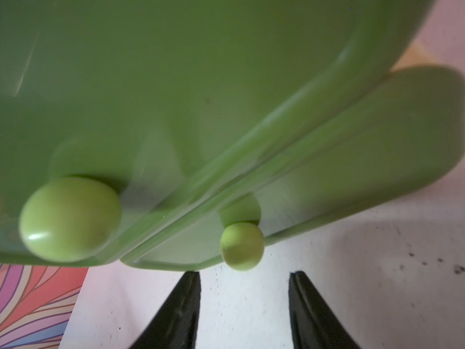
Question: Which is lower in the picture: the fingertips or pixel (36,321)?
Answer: In the picture, pixel (36,321) appears lower than the fingertips.

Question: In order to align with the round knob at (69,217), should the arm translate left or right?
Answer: To line up with the round knob at (69,217), the gripper must shift left.

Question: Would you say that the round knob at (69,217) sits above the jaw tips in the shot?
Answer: Yes.

